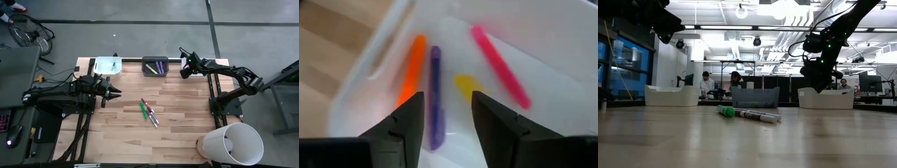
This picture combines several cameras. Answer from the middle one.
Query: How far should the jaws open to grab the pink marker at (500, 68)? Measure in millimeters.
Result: 14 millimeters
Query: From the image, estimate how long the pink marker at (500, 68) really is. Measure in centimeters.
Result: 9.4 centimeters
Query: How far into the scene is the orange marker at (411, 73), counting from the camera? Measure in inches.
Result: 6.3 inches
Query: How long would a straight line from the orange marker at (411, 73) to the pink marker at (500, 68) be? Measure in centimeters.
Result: 8.4 centimeters
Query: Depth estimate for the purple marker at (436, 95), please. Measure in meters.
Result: 0.162 meters
